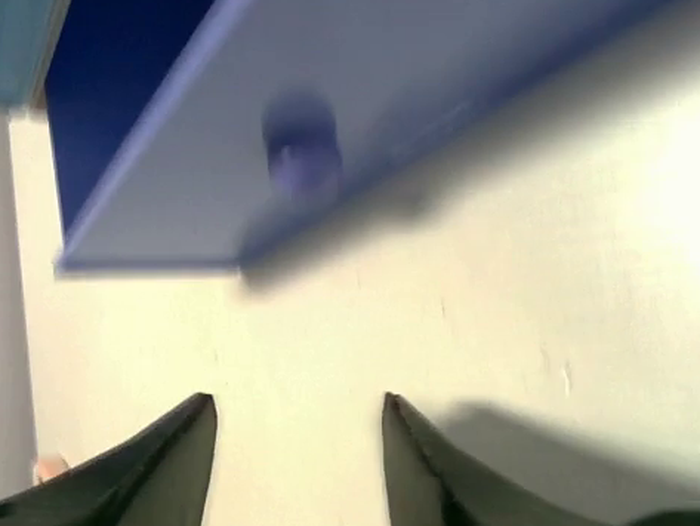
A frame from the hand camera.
Would the tool's pointing direction hit within 4 cm of the wide blue drawer at pixel [222, 113]? Yes or no?
=> no
After going 2 cm forward, am I still short of the wide blue drawer at pixel [222, 113]? Yes or no?
=> yes
